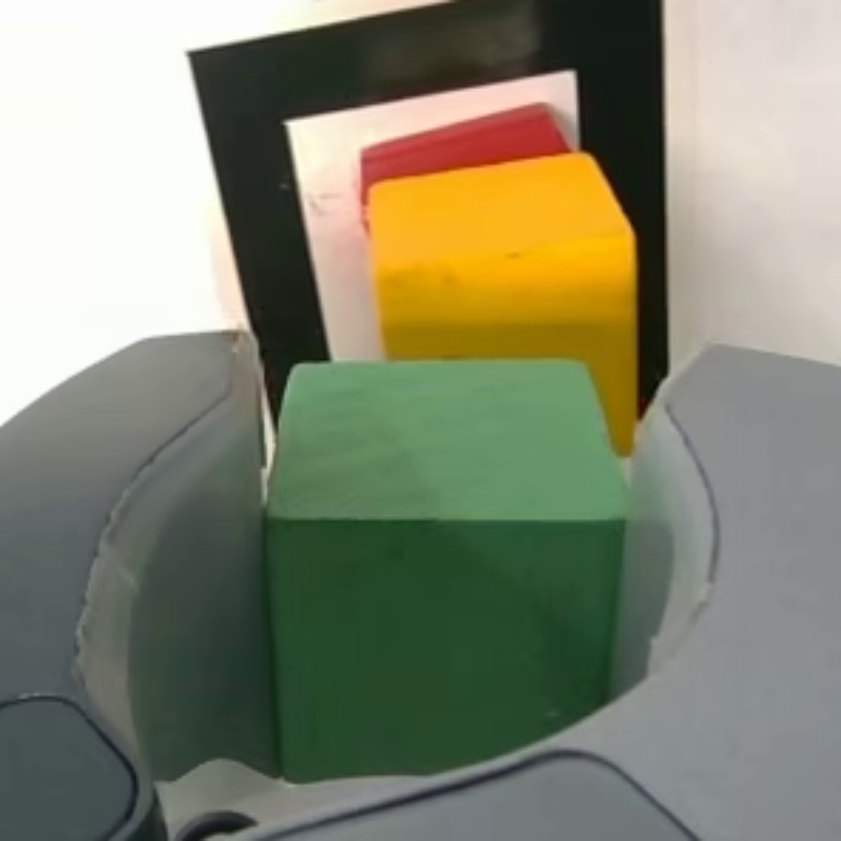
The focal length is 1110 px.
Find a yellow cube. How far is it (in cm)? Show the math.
Position in the image: (504, 259)
Edges: (379, 304), (635, 304)
Size in the image = 635 - 379 = 256 px
True size ≈ 4.0 cm
Depth = focal length × true size / size in the image = 1110 × 4.0 / 256 = 17.3 cm
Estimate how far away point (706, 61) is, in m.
0.228
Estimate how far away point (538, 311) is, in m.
0.175
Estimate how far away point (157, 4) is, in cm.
23.0
